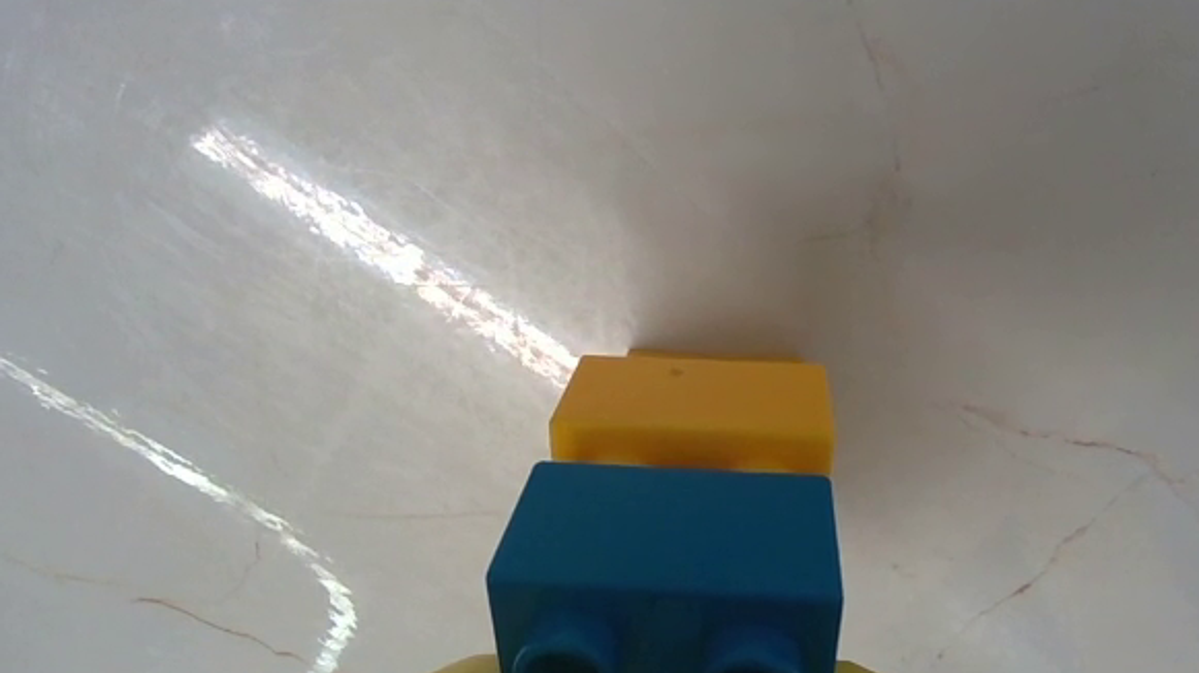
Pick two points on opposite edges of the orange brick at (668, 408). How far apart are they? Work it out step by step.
Physical span ≈ 3.3 cm
Opposite edges: (561, 403), (833, 417)
Span in the image = √((833 - 561)² + (417 - 403)²) = 272 px
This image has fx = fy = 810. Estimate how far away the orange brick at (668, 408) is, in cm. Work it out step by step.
Depth = focal length × physical span / span in the image = 810 × 3.3 / 272 = 9.8 cm
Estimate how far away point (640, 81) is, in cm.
12.5
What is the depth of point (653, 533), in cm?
7.7
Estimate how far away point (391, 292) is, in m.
0.147
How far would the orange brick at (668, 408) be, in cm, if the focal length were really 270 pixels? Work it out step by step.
Depth = focal length × physical span / span in the image = 270 × 3.3 / 272 = 3.3 cm
